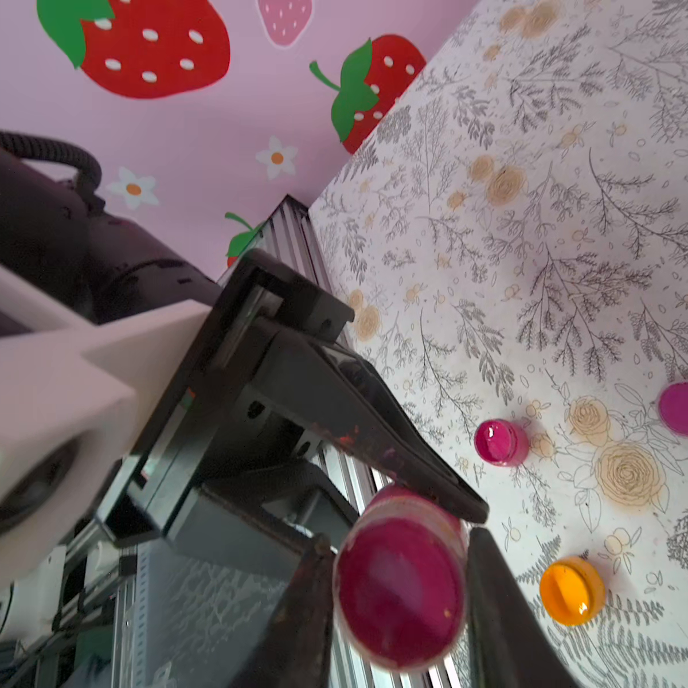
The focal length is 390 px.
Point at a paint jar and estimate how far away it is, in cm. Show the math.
Location: (390, 620)
Endpoints: (340, 548), (465, 618)
Span in pixels = sqrt((465 - 340)**2 + (618 - 548)**2) = 143 px
Real span ~ 2.8 cm
Depth = focal length * real span / span in pixels = 390 * 2.8 / 143 = 7.6 cm
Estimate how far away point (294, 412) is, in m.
0.12
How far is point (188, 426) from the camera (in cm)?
11.6
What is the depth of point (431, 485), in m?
0.11
